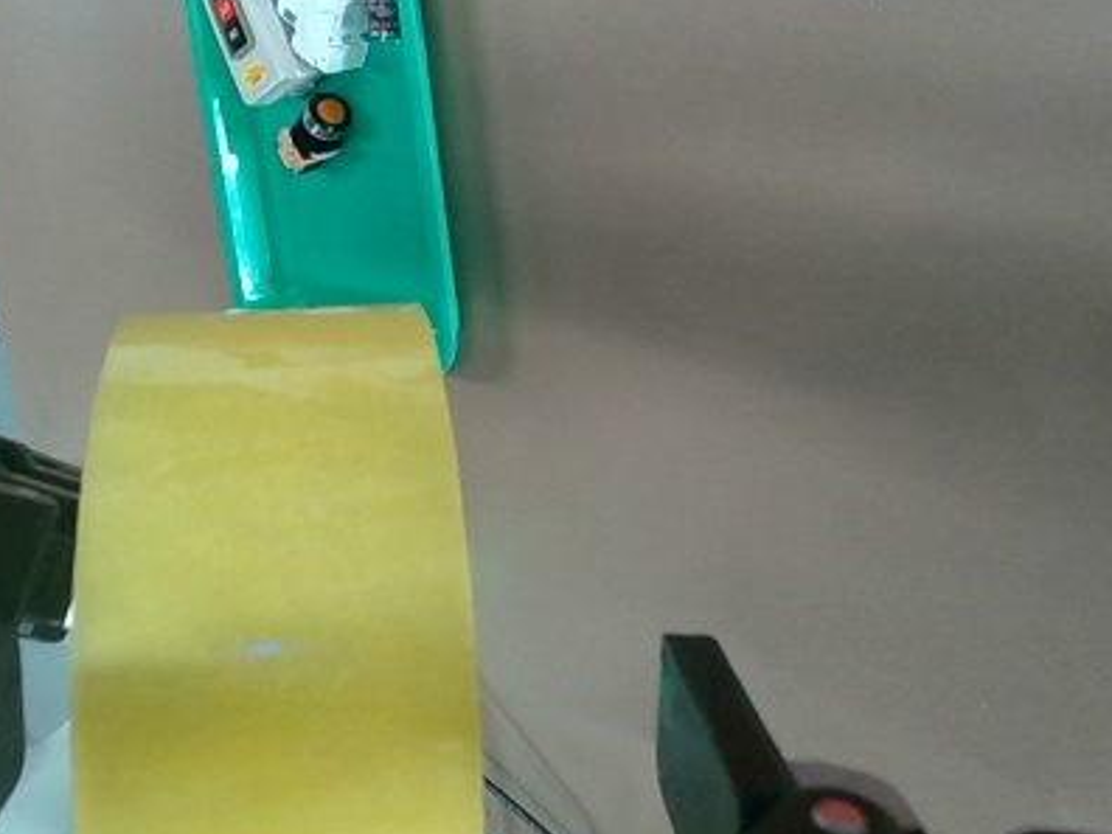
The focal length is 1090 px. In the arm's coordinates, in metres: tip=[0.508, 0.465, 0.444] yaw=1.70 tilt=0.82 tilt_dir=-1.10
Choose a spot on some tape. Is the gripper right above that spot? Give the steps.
Tape: at (270, 627)
Spot straight below the gripper: (351, 658)
Gap right in the image ~ 0.011 m, ignoring height (the point only appears left of the landing spot because of the viewpoint)
Gap up in the image ~ 0.025 m
Image right, in the arm's axes = (cos(yaw), sin(yaw)) = (cos(1.70), sin(1.70)) = (-0.129, 0.992)
Image up, in the arm's axes = (-sin(yaw), cos(yaw)) = (-0.992, -0.129)
Move = gap right * image right + gap up * image up = 0.011 * (-0.129, 0.992) + 0.025 * (-0.992, -0.129) = (-0.026, 0.008) m
New position = tip + move = (0.508, 0.465) + (-0.026, 0.008) = (0.482, 0.473) m
Distance to move = sqrt((-0.026)**2 + 0.008**2) = 0.027 m
Lined up (within 0.02 m)? 0.027 >= 0.02, so no
